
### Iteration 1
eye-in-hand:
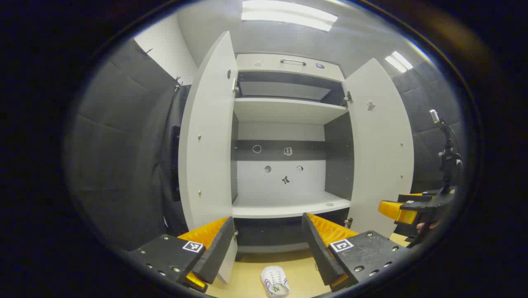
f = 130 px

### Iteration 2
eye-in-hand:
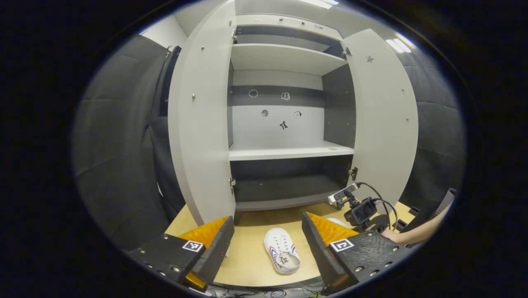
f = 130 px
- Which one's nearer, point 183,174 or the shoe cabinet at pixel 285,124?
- point 183,174
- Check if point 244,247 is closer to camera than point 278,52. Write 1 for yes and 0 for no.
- 1
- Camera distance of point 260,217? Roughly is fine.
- 497 millimetres
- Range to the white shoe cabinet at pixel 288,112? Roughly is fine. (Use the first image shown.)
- 555 millimetres
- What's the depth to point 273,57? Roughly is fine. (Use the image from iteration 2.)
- 429 millimetres
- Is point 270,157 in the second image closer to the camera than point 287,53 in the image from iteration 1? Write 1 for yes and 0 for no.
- 1
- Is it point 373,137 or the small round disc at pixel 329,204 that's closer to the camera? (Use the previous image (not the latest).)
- point 373,137
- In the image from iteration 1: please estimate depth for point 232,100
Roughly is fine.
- 426 millimetres
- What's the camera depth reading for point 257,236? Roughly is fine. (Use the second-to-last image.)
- 494 millimetres
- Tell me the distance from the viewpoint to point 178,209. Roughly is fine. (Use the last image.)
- 734 millimetres
